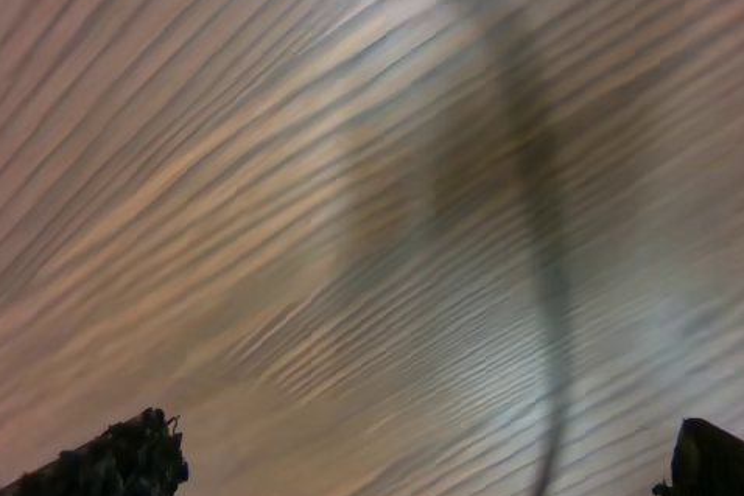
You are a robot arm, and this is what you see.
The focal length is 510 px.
(1) Find the left/right offset of the charger @ <558, 322> relative to the tips of the gripper. Answer in m. Leave out the unit. Positive means right.
Solution: +0.051
(2) What advance is still needed to bring the fingertips level with the charger @ <558, 322>, in m? Leave out the unit.
Solution: 0.105
